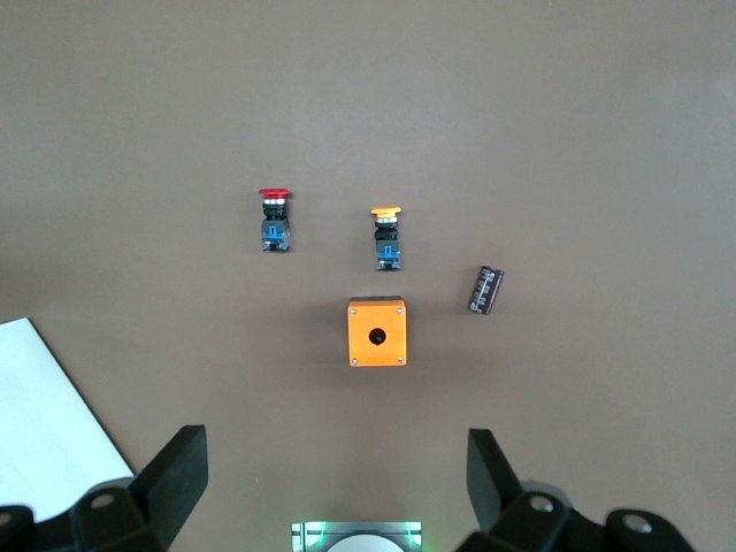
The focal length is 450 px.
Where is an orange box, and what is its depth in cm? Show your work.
Pixel: (376, 319)
Endpoints: (349, 332), (405, 331)
Span in the image = √((405 − 349)² + (332 − 331)²) = 56 px
Actual span ≈ 7.0 cm
Distance from the camera = focal length × actual span ÷ span in the image = 450 × 7.0 ÷ 56 = 56.2 cm
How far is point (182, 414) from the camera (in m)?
0.644
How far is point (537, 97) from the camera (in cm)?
56.5
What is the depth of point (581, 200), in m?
0.587
